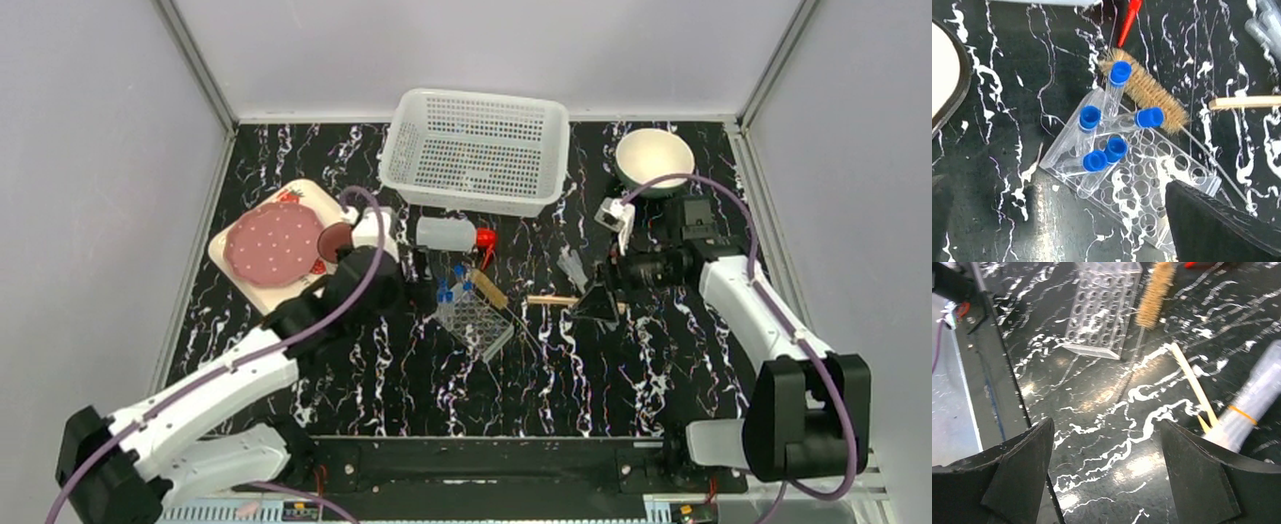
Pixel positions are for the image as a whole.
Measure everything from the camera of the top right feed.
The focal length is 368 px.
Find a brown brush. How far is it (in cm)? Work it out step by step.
Position in the image: (1144, 95)
Opposite edges: (1134, 102), (1154, 79)
Size in pixels = √((1154 - 1134)² + (102 - 79)²) = 30 px
Physical size ≈ 2.6 cm
Distance = focal length × physical size / size in pixels = 368 × 2.6 / 30 = 31.9 cm
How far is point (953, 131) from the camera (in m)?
0.29
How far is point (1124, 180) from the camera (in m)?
0.32
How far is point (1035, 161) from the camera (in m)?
0.31
